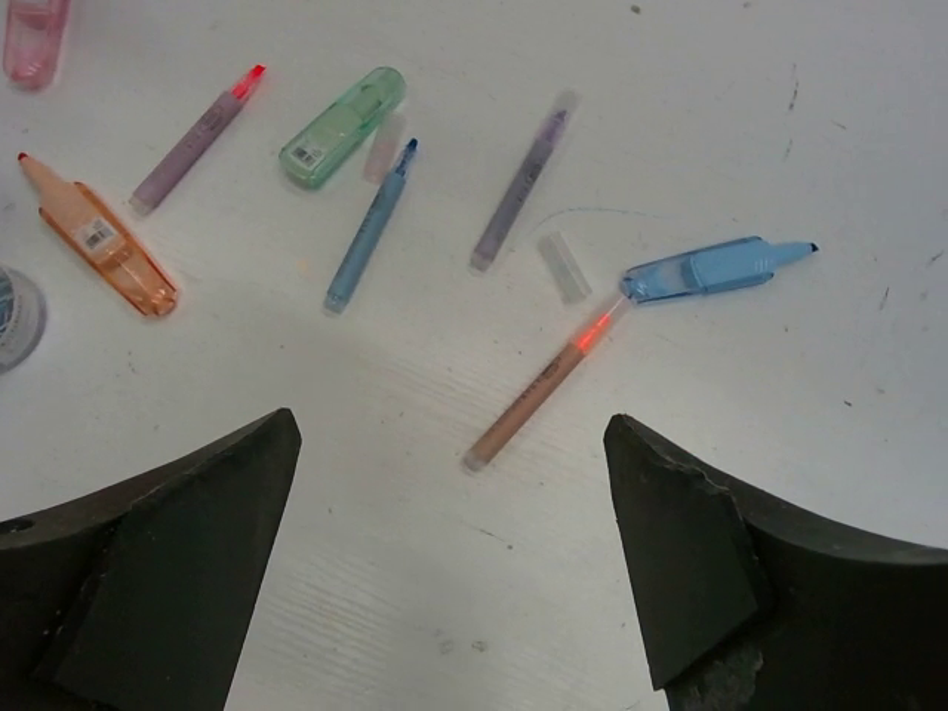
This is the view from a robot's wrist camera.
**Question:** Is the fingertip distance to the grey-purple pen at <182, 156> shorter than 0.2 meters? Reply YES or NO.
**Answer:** NO.

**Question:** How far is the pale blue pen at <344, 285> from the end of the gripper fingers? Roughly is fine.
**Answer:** 0.17 meters.

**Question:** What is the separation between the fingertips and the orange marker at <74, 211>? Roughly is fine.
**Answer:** 0.26 meters.

